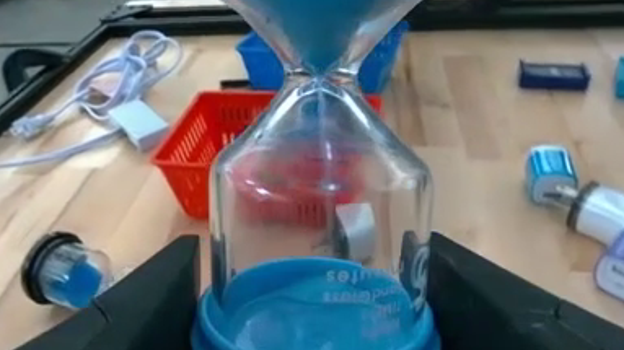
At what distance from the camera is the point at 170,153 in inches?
14.97

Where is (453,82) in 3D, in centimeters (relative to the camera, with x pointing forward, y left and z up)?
(56.2, -14.6, 9.7)

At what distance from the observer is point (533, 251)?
13.98 inches

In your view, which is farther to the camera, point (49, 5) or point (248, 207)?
point (49, 5)

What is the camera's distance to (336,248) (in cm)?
7.8

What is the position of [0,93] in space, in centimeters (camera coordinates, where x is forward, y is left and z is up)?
(257.9, 161.5, 42.2)

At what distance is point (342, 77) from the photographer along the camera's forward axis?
85 mm

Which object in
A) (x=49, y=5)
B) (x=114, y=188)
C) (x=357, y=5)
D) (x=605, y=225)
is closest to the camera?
(x=357, y=5)

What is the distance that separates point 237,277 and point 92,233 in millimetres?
337

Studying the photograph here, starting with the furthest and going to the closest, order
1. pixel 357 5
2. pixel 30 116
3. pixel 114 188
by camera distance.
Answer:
pixel 30 116 > pixel 114 188 > pixel 357 5

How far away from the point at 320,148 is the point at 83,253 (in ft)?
0.940

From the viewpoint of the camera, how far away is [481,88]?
21.61 inches

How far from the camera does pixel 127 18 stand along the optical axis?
2.433 ft

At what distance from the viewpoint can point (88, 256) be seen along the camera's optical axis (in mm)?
322

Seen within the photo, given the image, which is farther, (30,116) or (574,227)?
(30,116)

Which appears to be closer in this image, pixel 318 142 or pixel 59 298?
pixel 318 142

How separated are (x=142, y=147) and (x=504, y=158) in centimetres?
31.2

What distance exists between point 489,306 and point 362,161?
2.7cm

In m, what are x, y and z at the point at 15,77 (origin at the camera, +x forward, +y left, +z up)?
(0.610, 0.363, 0.119)

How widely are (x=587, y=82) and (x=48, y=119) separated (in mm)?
536

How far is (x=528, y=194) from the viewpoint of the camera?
40.3 centimetres

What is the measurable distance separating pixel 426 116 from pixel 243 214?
1.465 feet

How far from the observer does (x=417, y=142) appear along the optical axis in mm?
469
